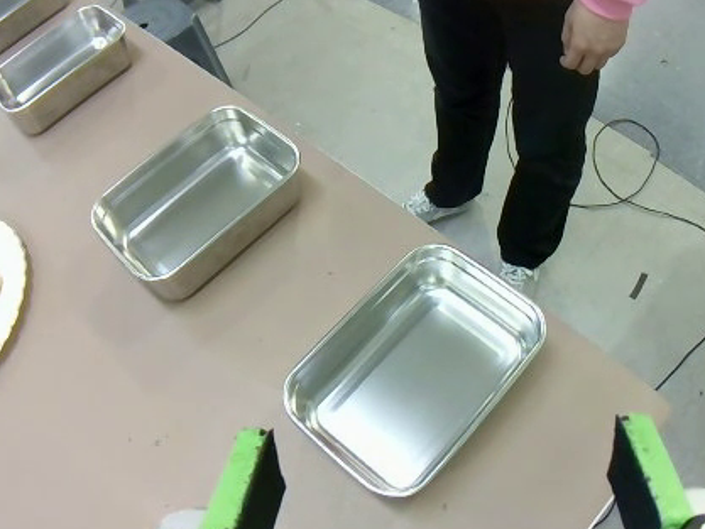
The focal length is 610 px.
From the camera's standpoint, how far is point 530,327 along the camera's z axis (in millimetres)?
448

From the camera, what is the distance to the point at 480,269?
0.466m

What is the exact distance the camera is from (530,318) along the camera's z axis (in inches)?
17.49

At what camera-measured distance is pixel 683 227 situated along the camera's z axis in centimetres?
153.9

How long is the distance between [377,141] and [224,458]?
148.3 cm

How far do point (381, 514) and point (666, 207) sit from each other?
148.7 cm

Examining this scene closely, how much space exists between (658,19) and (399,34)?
1019 mm

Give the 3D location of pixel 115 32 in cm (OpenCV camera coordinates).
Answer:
(-30.2, -28.8, 69.1)

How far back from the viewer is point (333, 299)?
1.725ft

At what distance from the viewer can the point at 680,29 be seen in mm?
1982

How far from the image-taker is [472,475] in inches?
17.12

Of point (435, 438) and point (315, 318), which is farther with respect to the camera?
point (315, 318)

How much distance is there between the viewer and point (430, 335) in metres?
0.500

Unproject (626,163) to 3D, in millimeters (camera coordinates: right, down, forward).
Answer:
(811, -306, 1672)

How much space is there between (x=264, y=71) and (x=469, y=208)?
0.926 metres

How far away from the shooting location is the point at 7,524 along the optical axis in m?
0.443

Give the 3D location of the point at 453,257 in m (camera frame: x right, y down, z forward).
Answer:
(0.080, -0.005, 0.476)

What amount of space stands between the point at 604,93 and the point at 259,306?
1701 millimetres

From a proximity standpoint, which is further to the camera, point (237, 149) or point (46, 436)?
point (237, 149)

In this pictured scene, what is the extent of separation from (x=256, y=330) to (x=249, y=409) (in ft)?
0.233

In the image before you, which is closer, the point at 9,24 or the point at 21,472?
the point at 21,472

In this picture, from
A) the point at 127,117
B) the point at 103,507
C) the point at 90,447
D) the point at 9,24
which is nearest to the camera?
the point at 103,507

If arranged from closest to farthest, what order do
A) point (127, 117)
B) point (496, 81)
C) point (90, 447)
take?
point (90, 447) < point (127, 117) < point (496, 81)
